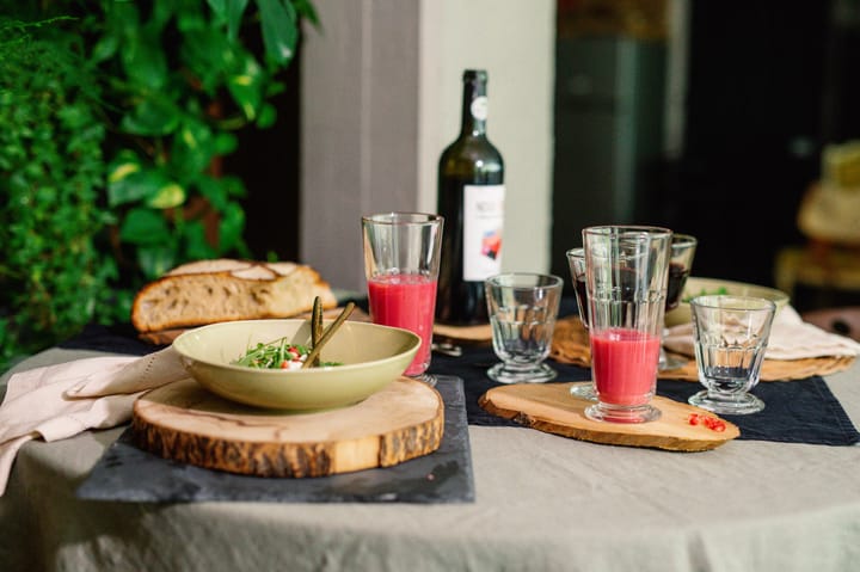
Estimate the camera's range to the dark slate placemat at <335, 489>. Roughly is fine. Around 114 centimeters.
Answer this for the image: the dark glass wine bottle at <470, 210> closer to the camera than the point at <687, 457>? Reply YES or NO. NO.
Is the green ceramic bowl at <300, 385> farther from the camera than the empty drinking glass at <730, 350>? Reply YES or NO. NO.
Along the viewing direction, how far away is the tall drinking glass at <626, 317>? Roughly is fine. Around 130 centimeters.
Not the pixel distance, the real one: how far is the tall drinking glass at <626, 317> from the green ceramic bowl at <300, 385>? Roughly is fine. Around 30 centimeters.
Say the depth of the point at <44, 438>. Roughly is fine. Around 126 centimeters.
